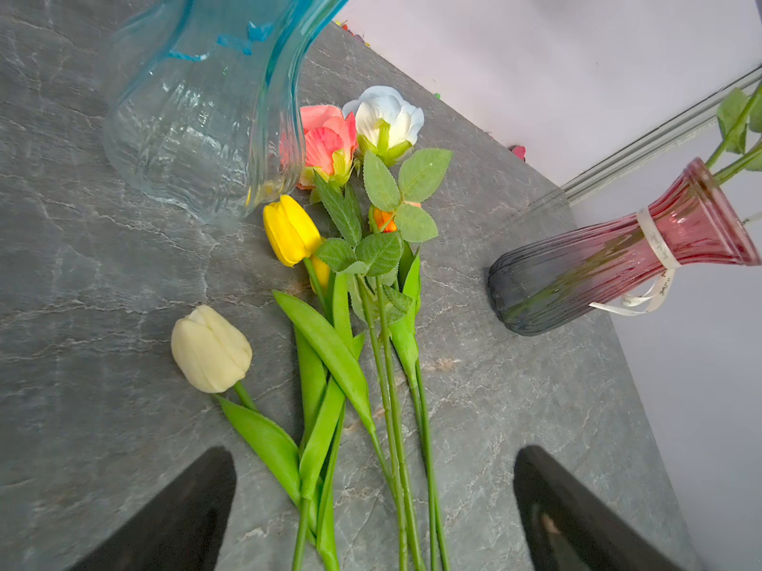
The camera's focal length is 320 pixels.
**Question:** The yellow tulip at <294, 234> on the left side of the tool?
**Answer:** yes

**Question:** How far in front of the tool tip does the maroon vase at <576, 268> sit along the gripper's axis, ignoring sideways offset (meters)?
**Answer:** 0.250

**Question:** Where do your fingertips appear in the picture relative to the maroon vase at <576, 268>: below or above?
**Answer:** below

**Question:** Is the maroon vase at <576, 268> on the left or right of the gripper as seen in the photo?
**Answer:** right

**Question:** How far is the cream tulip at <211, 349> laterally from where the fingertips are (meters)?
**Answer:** left by 0.082

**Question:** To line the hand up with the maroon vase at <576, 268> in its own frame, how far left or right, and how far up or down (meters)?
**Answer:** right by 0.222; down by 0.055

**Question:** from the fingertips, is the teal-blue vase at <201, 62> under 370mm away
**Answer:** yes

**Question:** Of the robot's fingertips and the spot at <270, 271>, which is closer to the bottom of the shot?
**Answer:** the robot's fingertips

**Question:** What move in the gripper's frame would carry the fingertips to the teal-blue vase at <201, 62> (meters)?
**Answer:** left by 0.075; up by 0.105; forward by 0.106

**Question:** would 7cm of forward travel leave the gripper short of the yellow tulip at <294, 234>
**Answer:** yes

